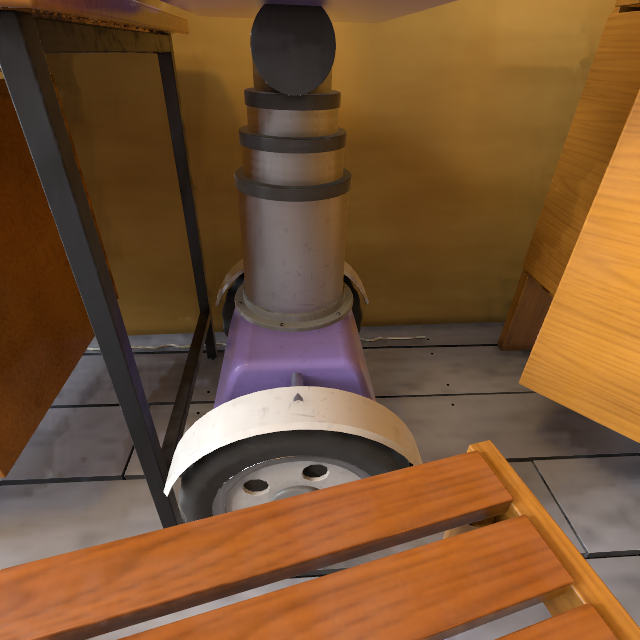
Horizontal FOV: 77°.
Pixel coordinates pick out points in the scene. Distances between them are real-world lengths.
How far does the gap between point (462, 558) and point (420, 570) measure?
0.106ft

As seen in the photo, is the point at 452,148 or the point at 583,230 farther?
the point at 452,148

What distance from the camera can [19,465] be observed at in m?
0.813

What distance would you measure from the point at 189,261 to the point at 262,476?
2.318ft

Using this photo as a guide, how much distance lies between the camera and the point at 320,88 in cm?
47.4

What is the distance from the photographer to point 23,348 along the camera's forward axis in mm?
614

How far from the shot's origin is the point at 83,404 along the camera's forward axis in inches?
37.65

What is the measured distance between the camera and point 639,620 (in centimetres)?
61.8

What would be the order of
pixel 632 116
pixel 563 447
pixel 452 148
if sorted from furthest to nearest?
pixel 452 148
pixel 563 447
pixel 632 116

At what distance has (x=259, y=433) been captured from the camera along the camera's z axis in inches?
18.24

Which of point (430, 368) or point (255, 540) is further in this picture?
point (430, 368)

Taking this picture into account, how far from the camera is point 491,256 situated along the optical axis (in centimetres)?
116.7

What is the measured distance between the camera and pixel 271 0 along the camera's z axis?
14.70 inches

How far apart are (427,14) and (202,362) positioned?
965mm

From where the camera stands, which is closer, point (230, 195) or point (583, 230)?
point (583, 230)

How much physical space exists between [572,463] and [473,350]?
39.7 cm

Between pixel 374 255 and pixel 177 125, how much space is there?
58.7cm

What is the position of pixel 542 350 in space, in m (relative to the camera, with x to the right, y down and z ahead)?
(0.339, 0.046, 0.609)

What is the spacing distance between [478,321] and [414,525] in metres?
1.104

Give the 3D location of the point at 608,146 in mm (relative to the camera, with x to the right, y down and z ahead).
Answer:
(540, -324, 747)

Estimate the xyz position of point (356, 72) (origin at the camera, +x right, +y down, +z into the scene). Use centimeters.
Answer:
(8.0, -54.1, 87.3)

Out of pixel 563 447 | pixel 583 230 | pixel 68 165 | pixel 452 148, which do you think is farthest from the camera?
pixel 452 148

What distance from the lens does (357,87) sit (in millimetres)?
889
